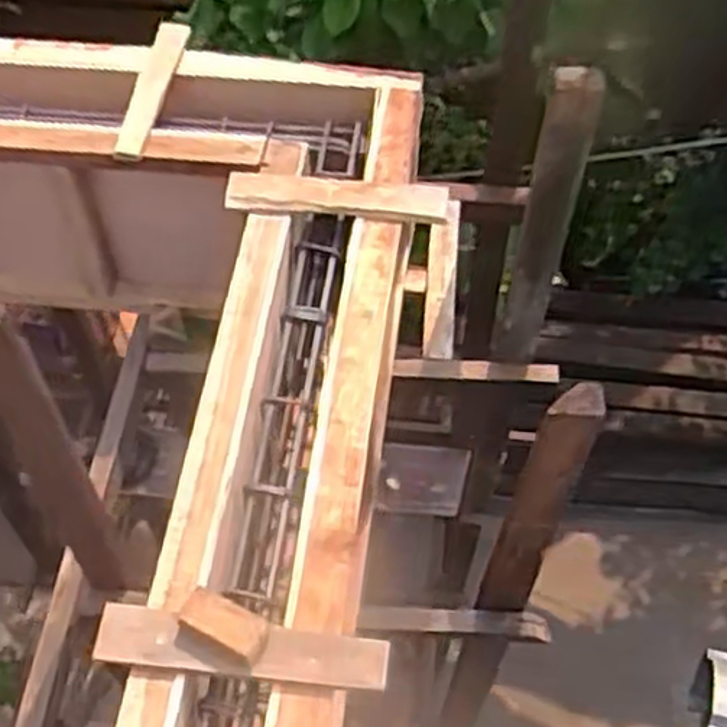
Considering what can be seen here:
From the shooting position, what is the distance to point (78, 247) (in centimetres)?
180.5

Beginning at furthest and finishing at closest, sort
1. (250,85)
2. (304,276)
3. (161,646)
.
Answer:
(250,85)
(304,276)
(161,646)

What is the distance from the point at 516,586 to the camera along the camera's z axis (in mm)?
1521

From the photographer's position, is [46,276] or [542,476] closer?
[542,476]

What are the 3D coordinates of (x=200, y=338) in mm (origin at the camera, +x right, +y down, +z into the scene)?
(-317, -43, 1877)

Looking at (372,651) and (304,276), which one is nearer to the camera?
(372,651)

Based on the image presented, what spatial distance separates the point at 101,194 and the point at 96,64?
0.739 ft

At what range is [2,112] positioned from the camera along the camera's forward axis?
174.5cm

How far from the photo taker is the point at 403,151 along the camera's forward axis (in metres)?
1.639

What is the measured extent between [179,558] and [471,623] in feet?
1.881

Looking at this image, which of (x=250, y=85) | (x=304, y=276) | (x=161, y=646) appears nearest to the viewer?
(x=161, y=646)

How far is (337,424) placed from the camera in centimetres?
132.5

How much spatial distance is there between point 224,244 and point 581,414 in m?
0.803

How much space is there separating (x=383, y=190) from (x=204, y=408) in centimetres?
44.2

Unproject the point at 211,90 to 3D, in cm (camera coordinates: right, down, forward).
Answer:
(-26.5, -46.2, 173.0)

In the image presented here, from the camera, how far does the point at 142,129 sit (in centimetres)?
162.3

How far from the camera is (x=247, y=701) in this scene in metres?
1.092

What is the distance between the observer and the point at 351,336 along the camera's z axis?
1.398m

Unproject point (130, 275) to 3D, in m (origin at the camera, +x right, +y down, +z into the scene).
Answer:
(-0.455, -0.166, 1.906)

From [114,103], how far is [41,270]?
35.5cm

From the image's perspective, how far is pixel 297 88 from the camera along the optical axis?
5.665 feet

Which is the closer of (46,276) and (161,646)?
(161,646)

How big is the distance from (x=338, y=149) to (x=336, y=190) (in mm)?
194
